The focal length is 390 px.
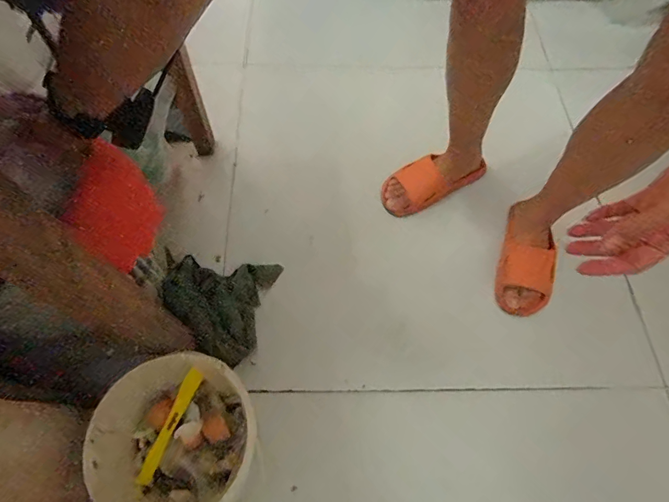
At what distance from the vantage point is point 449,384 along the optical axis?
0.736m

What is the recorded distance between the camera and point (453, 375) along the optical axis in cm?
74.7

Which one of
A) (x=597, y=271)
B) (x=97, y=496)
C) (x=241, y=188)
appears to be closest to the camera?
(x=597, y=271)

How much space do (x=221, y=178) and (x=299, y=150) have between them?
19.5cm

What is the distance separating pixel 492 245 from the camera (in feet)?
3.020

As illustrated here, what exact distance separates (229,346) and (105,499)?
262 mm

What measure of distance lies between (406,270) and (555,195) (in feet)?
1.063

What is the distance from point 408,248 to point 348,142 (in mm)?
295

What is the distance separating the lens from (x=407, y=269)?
0.887 metres

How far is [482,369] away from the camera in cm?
74.0

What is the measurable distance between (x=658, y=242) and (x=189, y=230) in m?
0.725

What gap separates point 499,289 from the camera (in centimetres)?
75.0

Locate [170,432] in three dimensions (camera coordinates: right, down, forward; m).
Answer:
(-0.232, 0.255, 0.548)

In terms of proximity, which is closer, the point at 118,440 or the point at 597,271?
the point at 597,271

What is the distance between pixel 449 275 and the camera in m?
0.885

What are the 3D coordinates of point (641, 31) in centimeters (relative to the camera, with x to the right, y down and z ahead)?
(87.5, -62.9, 113.6)

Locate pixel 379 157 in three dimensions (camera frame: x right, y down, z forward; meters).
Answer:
(0.107, -0.226, 0.940)

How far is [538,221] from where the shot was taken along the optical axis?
747 mm

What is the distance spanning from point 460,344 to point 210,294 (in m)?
0.497

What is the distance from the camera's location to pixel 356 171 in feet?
3.039

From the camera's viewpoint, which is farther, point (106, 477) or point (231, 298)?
point (231, 298)

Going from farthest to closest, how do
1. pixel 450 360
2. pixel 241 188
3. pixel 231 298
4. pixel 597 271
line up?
pixel 241 188 → pixel 450 360 → pixel 231 298 → pixel 597 271

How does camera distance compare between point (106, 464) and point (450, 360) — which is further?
point (450, 360)
